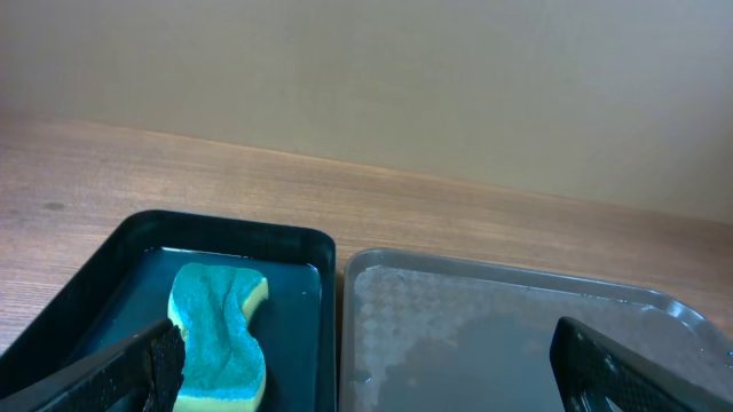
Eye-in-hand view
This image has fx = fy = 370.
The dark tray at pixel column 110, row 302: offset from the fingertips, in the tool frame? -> The fingertips will meet the dark tray at pixel column 110, row 302 after a gripper-frame move of 199 millimetres to the left, 121 millimetres down and 153 millimetres forward.
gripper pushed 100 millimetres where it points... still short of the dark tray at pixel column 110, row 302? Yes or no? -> yes
